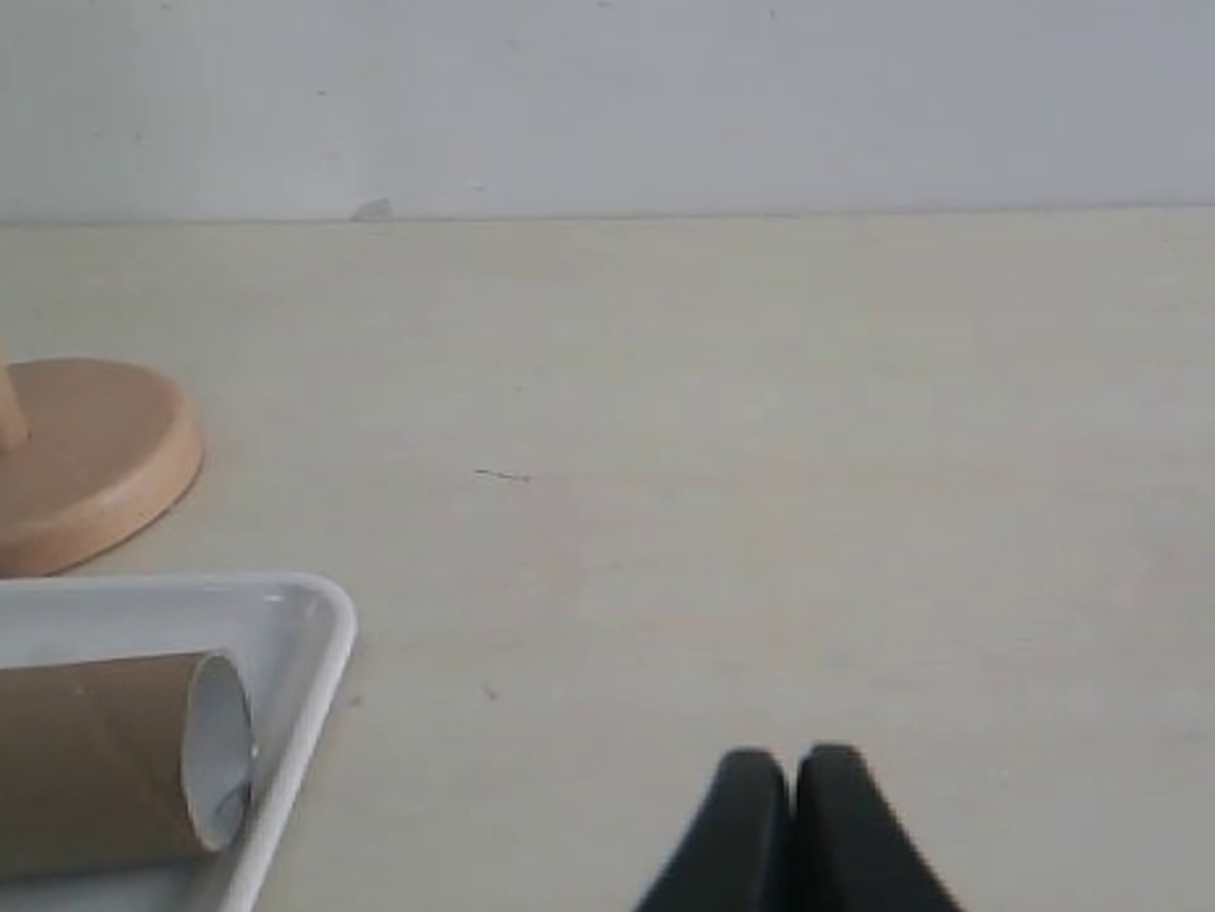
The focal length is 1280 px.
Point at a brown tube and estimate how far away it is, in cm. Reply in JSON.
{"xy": [111, 761], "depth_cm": 30.7}
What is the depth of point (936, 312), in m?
0.58
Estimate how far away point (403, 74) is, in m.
0.63
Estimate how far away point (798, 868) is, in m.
0.09
